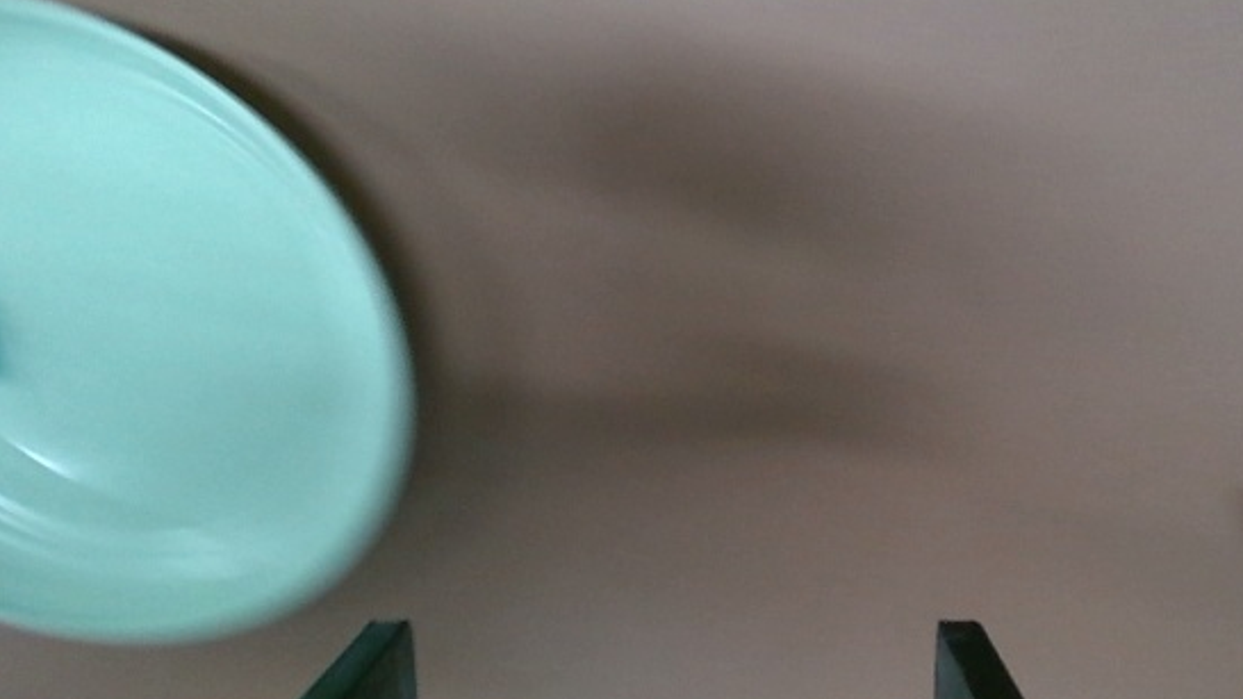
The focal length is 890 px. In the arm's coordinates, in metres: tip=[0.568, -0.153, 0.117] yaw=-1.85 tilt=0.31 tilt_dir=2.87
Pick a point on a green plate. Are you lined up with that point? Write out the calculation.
Green plate: pixel (183, 340)
Going straight down, the gripper lands at: (698, 352)
Error right in the picture ≈ -0.157 m
Error up in the picture ≈ 0.010 m
Picture right, in the arm's axes = (cos(yaw), sin(yaw)) = (cos(-1.85), sin(-1.85)) = (-0.276, -0.961)
Picture up, in the arm's axes = (-sin(yaw), cos(yaw)) = (0.961, -0.276)
Move = error right × picture right + error up × picture up = -0.157 × (-0.276, -0.961) + 0.010 × (0.961, -0.276) = (0.053, 0.148) m
Target = tip + move = (0.568, -0.153) + (0.053, 0.148) = (0.621, -0.005) m
Length of the move = √(0.053² + 0.148²) = 0.157 m
Lined up (within 0.02 m)? 0.157 ≥ 0.02, so no
